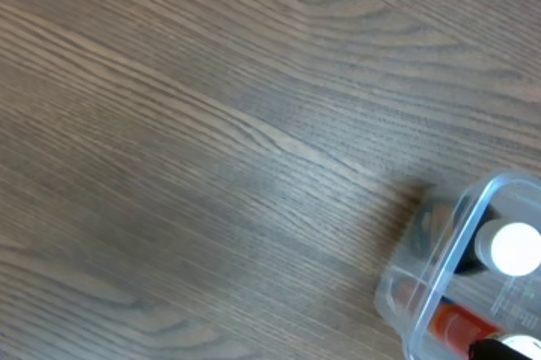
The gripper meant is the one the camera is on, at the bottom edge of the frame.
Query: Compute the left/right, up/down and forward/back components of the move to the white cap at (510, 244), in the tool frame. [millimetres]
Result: 152 mm right, 73 mm down, 152 mm forward.
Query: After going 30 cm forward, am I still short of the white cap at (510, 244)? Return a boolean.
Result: False
